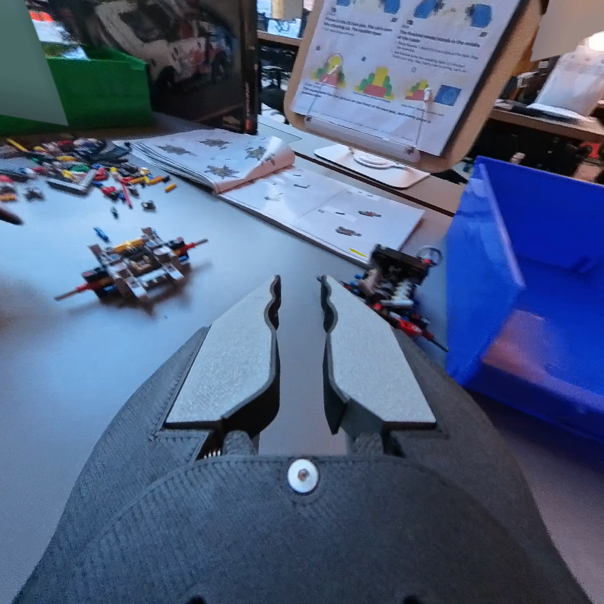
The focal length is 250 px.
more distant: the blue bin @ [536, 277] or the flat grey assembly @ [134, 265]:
The blue bin
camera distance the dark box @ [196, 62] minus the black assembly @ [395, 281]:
28.9 centimeters
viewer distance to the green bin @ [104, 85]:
46.4 centimeters
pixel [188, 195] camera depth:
36.7 centimeters
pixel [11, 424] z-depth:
15.2 centimeters
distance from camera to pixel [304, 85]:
46.1 centimeters
